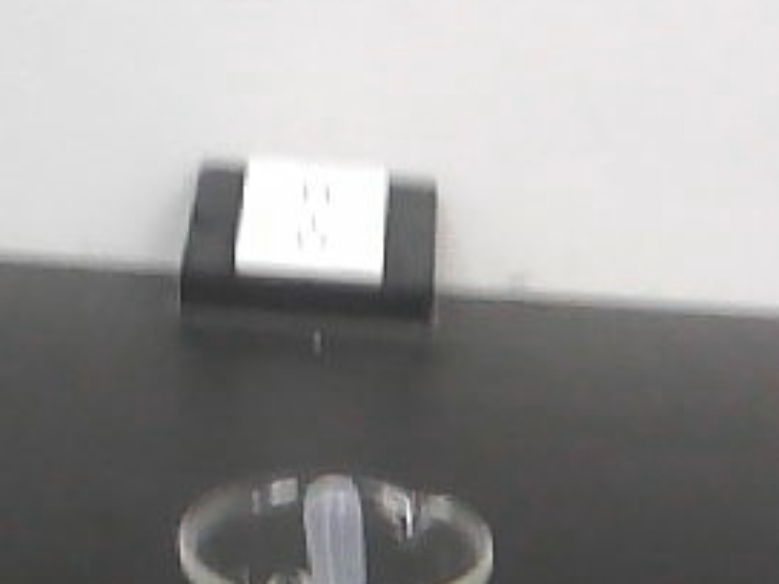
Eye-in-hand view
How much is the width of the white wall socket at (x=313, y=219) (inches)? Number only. 3.4
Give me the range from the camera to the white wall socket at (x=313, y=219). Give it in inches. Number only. 33.4
